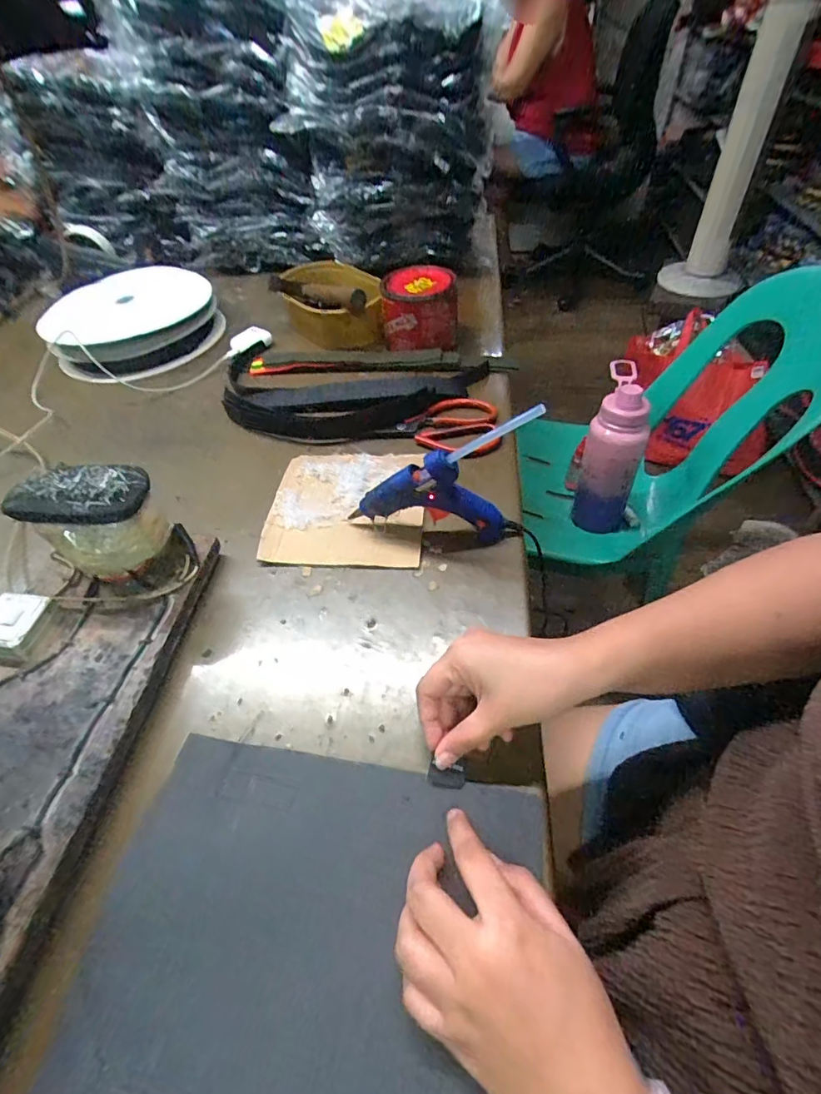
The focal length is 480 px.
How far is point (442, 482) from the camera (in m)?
0.406
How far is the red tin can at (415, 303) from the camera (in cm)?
68.7
